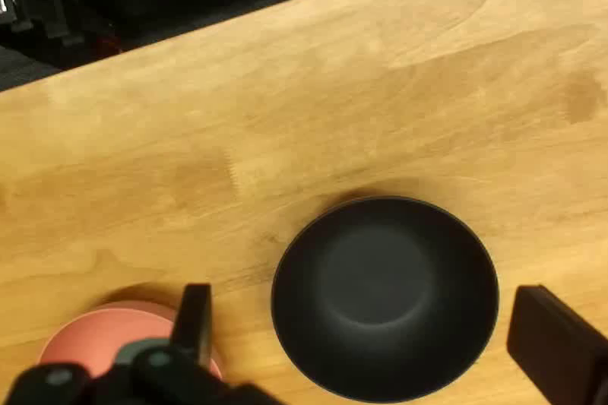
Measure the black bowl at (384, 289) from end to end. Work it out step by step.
True size ≈ 17.2 cm
Edges: (271, 299), (498, 299)
Apparent size = 498 − 271 = 227 px
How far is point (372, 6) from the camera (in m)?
0.427
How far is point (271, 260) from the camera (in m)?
0.495
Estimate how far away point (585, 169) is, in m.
0.445
